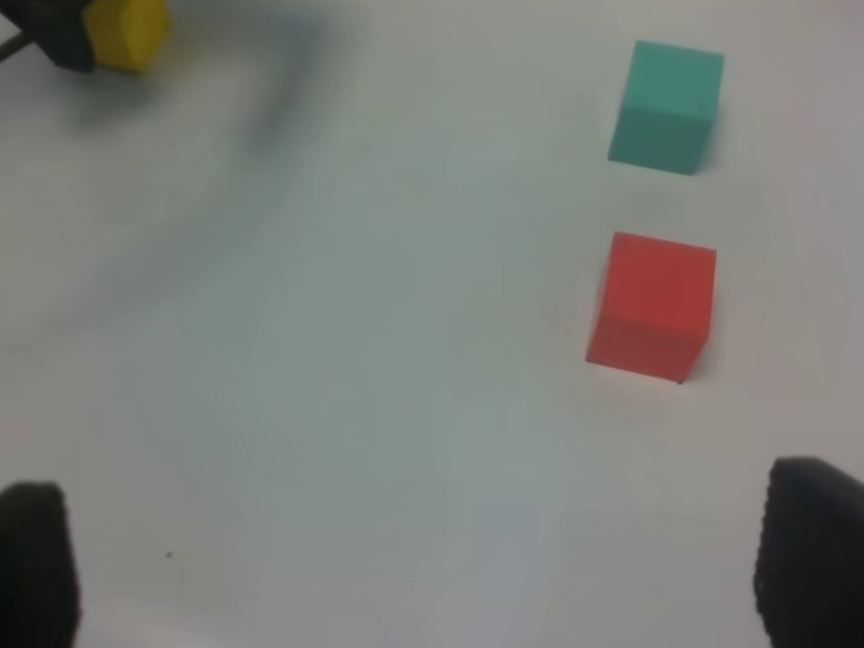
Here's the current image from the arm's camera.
The gripper is over the yellow block @ [126, 20] and must go to the teal cube @ [668, 115]. Which way across the image should it move, left or right?
Right

One person says the yellow block @ [126, 20] is left of the red block @ [654, 314] in the camera view; another says right. Which word did the correct person use: right or left?
Left

If the gripper is at the image centre, which way, right or left, must it move in the image to get away from the red block @ [654, 314]?
Left

Ignoring the half of the frame that the teal cube @ [668, 115] is in, which half remains to look at, right or left?
Left

